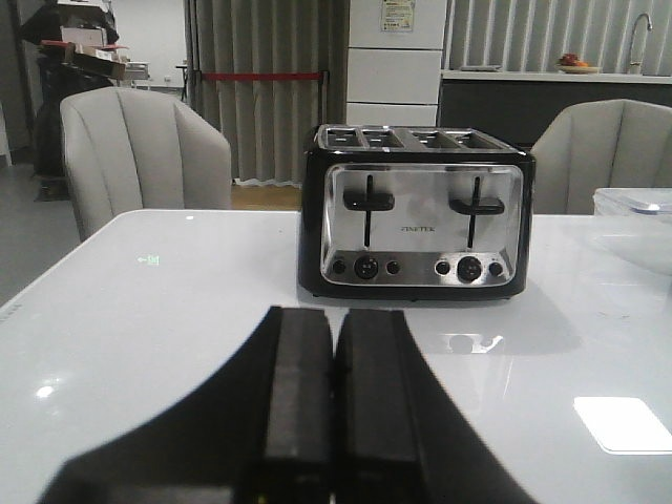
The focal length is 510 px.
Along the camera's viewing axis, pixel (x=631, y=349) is 0.51 meters out.
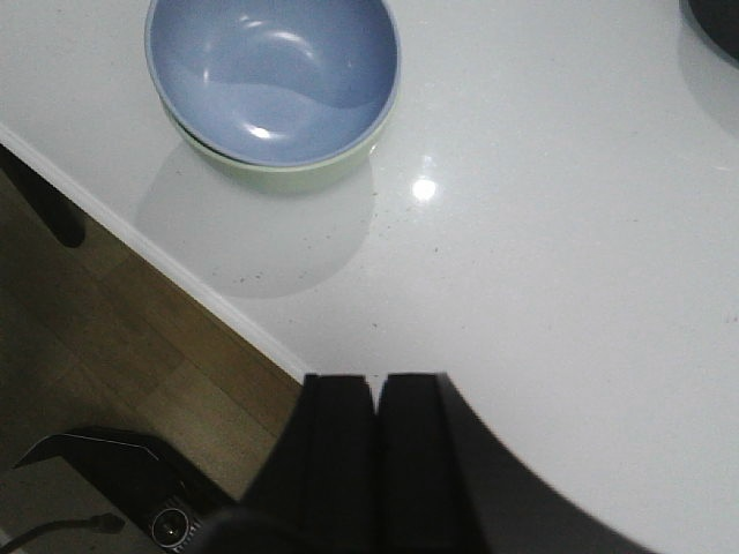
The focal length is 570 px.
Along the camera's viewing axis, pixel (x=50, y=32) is 0.40 meters out.
